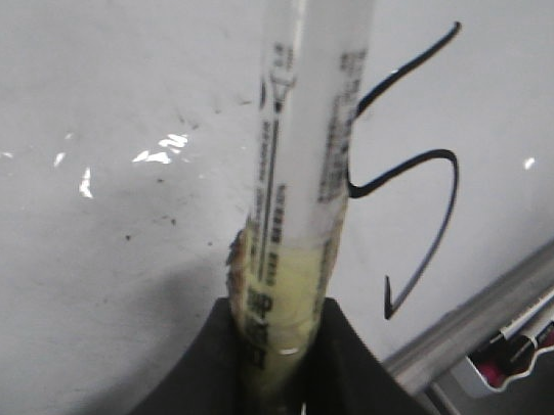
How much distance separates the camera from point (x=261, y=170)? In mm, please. About 86 millimeters
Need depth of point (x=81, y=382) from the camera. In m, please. About 0.137 meters
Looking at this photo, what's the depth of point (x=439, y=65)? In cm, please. About 20.2 centimeters
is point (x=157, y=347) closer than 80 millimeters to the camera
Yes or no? No
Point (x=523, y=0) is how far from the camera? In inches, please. About 9.0 inches
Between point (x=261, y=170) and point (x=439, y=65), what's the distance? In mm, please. About 143 millimeters
